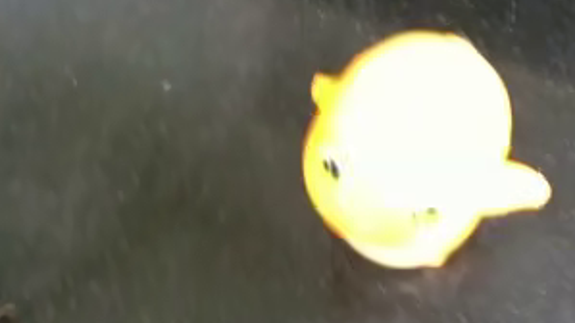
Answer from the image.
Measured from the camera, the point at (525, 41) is 13.0 in away.
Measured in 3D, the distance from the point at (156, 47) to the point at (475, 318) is 8.7 in.
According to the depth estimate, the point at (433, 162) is 8.1 in from the camera.
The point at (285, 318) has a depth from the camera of 11.3 in.
